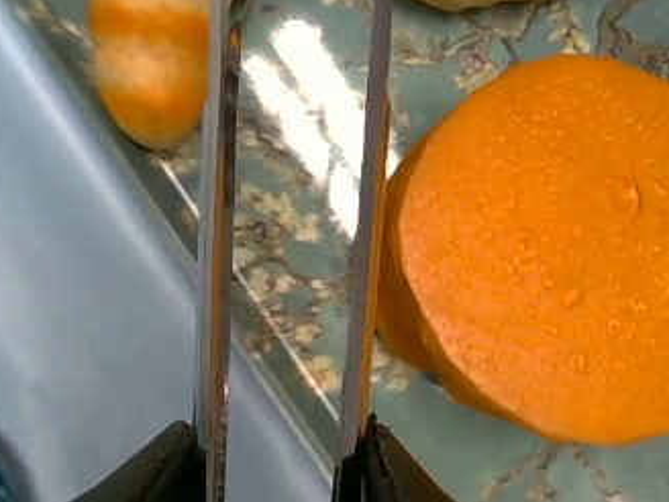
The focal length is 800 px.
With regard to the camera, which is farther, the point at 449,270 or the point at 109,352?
the point at 109,352

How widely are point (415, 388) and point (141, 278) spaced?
0.382 feet

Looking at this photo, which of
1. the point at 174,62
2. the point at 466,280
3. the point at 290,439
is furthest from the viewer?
the point at 290,439

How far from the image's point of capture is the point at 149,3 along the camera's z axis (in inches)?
11.19

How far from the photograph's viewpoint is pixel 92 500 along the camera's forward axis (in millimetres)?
99

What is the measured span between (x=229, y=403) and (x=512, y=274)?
12.9cm

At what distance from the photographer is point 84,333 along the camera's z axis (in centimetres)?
31.1

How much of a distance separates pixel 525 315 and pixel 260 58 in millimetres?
152

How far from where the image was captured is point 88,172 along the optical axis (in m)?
0.310

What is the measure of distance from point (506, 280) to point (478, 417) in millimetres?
104

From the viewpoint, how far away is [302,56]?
319mm

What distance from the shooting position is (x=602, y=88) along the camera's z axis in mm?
244

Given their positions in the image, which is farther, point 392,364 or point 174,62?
point 392,364

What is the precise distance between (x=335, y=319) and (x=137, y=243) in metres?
0.082

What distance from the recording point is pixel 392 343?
294 millimetres

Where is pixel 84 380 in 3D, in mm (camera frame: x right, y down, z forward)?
(-99, 51, 311)

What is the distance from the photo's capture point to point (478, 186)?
0.237 meters

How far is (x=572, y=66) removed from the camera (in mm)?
244

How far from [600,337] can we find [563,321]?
12 mm

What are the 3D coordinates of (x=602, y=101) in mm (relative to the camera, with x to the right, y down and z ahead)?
(79, -43, 243)

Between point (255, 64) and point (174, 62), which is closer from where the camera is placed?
point (174, 62)

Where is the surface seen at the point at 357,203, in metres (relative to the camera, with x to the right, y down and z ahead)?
(0.008, -0.017, 0.300)

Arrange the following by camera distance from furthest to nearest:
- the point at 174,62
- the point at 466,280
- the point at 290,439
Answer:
the point at 290,439 → the point at 174,62 → the point at 466,280
